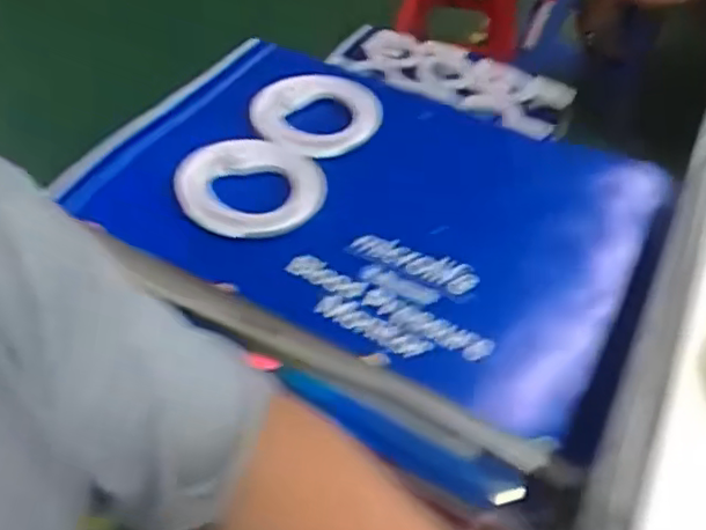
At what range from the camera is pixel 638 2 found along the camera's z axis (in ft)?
6.364

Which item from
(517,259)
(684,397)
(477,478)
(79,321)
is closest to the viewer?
(79,321)

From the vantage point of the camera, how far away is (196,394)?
1.180 feet

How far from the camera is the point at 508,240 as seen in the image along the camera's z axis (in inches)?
30.22

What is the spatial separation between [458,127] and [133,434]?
567mm

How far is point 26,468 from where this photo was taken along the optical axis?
28.0 centimetres

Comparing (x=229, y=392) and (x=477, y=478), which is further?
(x=477, y=478)

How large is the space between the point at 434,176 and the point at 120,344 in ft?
1.768

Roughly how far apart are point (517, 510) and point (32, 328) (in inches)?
18.24

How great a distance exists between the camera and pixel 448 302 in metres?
0.655

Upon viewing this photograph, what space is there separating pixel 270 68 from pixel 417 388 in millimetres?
433

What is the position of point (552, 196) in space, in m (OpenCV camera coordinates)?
(0.208, -0.072, 0.761)

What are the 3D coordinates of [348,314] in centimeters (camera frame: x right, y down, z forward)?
(-0.3, 4.2, 63.0)

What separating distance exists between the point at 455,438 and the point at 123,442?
356mm

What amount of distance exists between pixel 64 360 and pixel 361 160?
565 millimetres

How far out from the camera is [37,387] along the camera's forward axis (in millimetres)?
273

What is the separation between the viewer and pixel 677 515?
49.8cm

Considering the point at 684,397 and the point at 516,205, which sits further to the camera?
the point at 516,205

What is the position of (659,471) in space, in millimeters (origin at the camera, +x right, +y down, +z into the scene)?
(217, 147, 518)

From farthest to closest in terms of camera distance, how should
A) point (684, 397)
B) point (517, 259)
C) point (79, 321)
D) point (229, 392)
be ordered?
1. point (517, 259)
2. point (684, 397)
3. point (229, 392)
4. point (79, 321)

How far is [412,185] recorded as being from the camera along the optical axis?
800mm

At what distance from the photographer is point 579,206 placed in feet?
2.510

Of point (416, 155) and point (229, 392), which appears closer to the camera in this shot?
point (229, 392)
